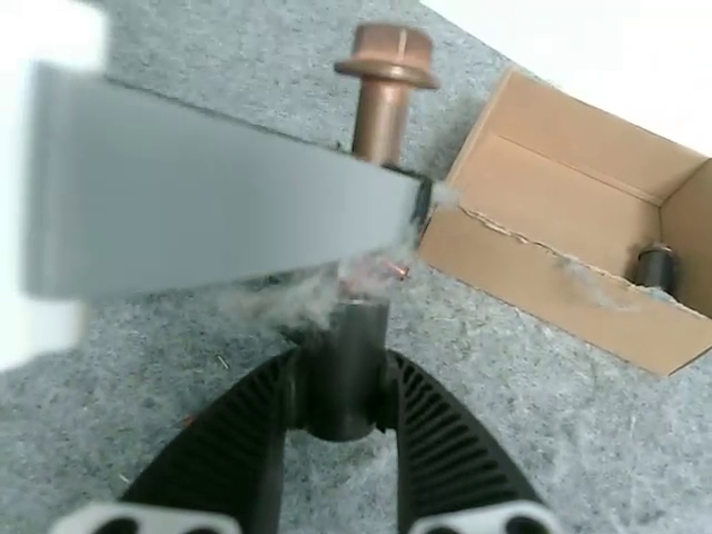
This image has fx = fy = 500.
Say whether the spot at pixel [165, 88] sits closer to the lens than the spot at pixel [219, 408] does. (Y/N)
N
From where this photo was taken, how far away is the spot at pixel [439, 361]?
approx. 245 millimetres
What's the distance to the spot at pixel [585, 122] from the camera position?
approx. 341 millimetres
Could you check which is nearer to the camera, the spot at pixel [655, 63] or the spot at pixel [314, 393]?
the spot at pixel [314, 393]
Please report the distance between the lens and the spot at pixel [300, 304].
approx. 119 millimetres
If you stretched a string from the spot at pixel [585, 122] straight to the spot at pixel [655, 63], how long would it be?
approx. 106 millimetres
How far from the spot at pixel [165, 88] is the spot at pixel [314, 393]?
approx. 270 millimetres
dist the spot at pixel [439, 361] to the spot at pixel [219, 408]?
approx. 158 millimetres
